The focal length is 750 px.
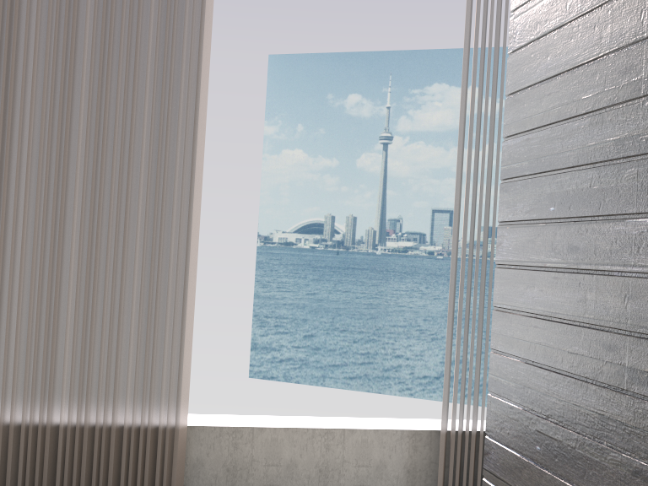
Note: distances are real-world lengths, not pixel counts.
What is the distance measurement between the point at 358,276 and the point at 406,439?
29.7m

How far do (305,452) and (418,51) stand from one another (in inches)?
1216

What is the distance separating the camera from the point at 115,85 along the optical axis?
247 centimetres

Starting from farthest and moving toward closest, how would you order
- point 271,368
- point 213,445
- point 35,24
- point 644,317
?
1. point 271,368
2. point 213,445
3. point 35,24
4. point 644,317

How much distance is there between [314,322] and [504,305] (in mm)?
30938

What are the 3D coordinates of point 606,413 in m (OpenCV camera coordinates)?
(0.62, 0.38, 1.69)

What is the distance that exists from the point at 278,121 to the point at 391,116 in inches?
204

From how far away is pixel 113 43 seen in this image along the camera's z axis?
245 centimetres

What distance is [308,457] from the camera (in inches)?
106

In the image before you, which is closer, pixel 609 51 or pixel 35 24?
pixel 609 51

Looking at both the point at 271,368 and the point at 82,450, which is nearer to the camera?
the point at 82,450

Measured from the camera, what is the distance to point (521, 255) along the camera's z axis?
211cm

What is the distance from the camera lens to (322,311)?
32831mm

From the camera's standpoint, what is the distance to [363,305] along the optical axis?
106ft

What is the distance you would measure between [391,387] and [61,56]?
30412mm

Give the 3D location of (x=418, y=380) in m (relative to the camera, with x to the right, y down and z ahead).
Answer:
(3.93, 5.78, 31.55)

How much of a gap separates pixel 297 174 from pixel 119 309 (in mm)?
31091

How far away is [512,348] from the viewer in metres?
2.13

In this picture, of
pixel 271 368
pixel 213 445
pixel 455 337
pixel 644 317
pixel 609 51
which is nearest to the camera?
pixel 644 317

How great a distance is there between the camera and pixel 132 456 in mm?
2461

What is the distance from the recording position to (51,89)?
94.7 inches

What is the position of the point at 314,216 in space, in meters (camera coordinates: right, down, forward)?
(-0.44, -1.17, 33.10)
